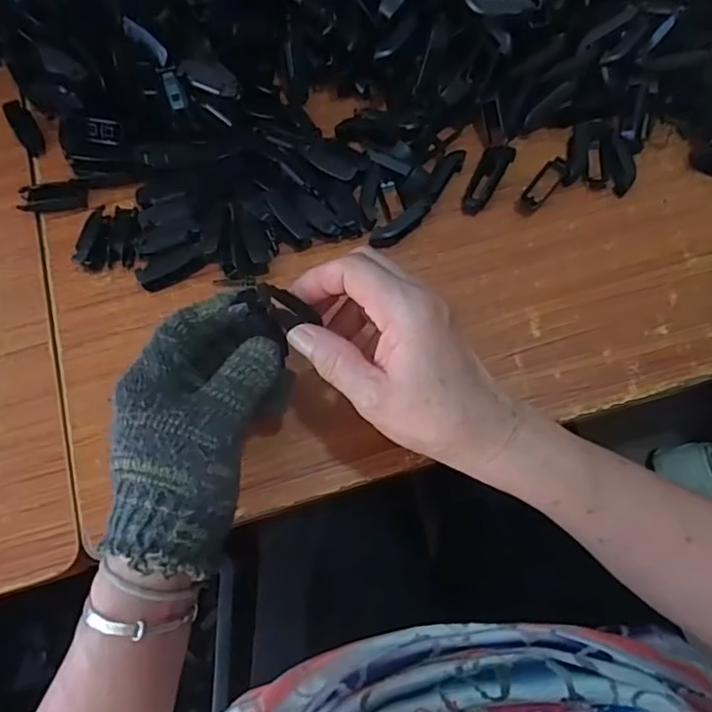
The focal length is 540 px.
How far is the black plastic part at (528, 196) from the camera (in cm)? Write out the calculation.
Endpoints: (565, 159), (519, 213)
True size ≈ 5.6 cm
Apparent size = √((565 − 519)² + (213 − 159)²) = 71 px
Distance from the camera = focal length × true size ÷ apparent size = 540 × 5.6 ÷ 71 = 42.6 cm
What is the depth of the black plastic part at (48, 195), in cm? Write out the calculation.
Endpoints: (18, 205), (88, 198)
True size ≈ 5.5 cm
Apparent size = √((88 − 18)² + (205 − 198)²) = 70 px
Distance from the camera = focal length × true size ÷ apparent size = 540 × 5.5 ÷ 70 = 42.4 cm
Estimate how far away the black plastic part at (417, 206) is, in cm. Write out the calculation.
Endpoints: (465, 151), (374, 248)
True size ≈ 10.3 cm
Apparent size = √((465 − 374)² + (248 − 151)²) = 133 px
Distance from the camera = focal length × true size ÷ apparent size = 540 × 10.3 ÷ 133 = 41.8 cm
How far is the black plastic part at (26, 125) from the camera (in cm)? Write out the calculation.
Endpoints: (9, 100), (41, 156)
True size ≈ 5.2 cm
Apparent size = √((41 − 9)² + (156 − 100)²) = 64 px
Distance from the camera = focal length × true size ÷ apparent size = 540 × 5.2 ÷ 64 = 43.9 cm
